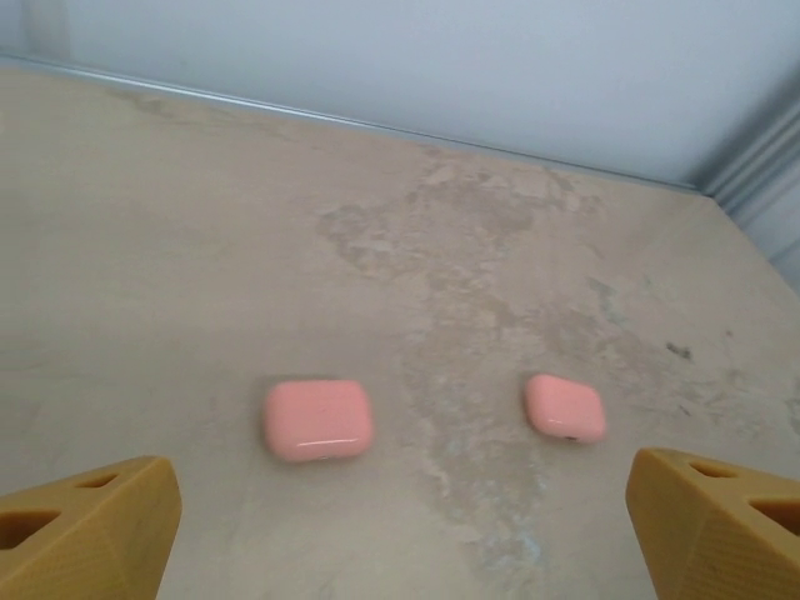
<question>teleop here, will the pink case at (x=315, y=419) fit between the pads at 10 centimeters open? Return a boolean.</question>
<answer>true</answer>
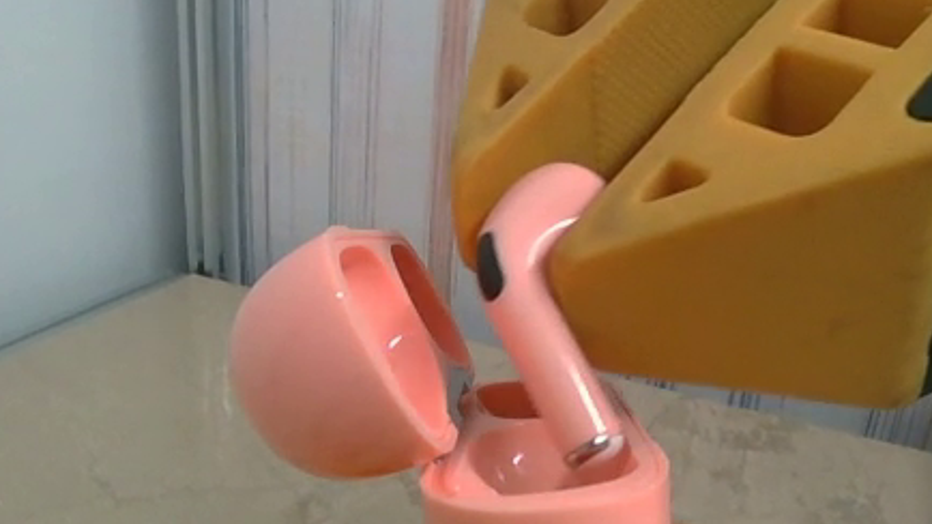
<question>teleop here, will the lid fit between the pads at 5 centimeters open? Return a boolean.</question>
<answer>true</answer>
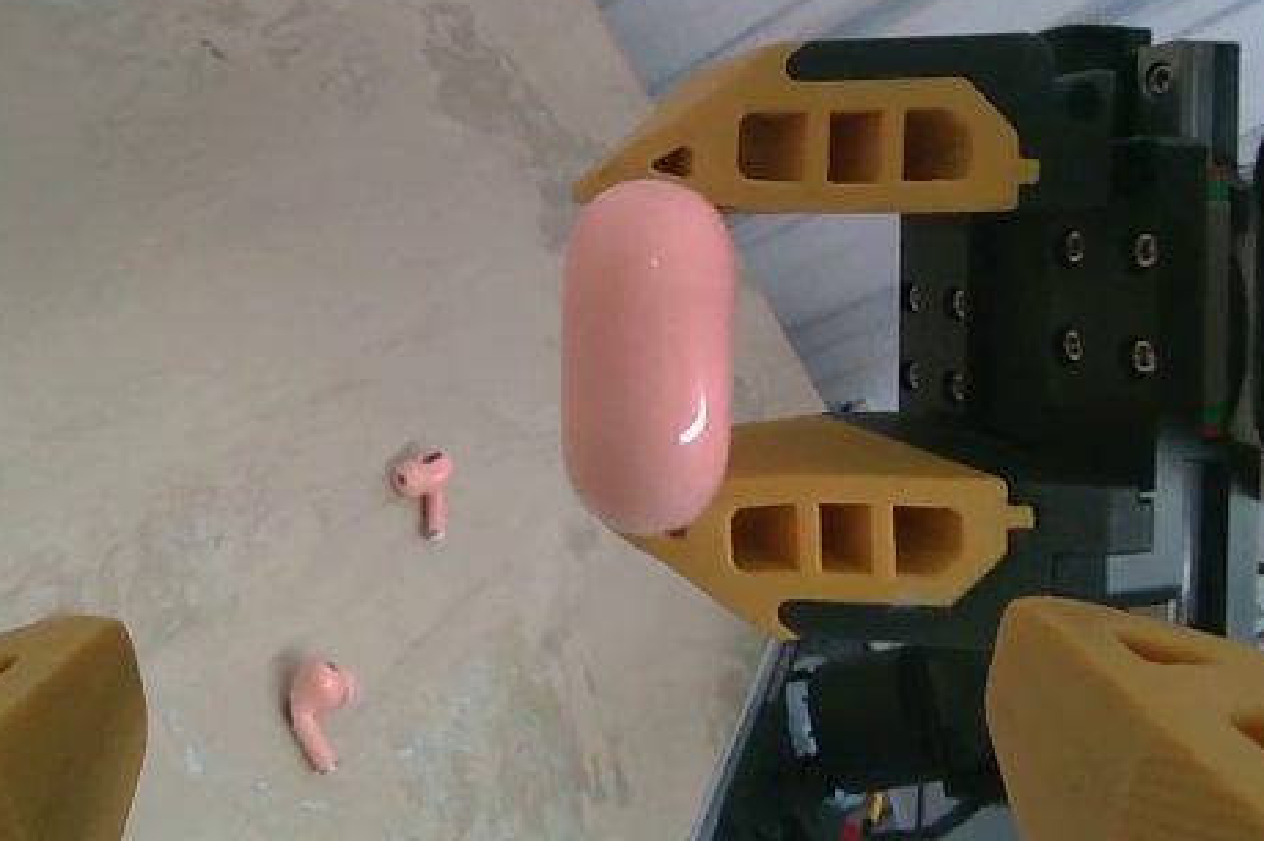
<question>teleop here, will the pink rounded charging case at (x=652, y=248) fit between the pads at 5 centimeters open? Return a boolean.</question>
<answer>true</answer>
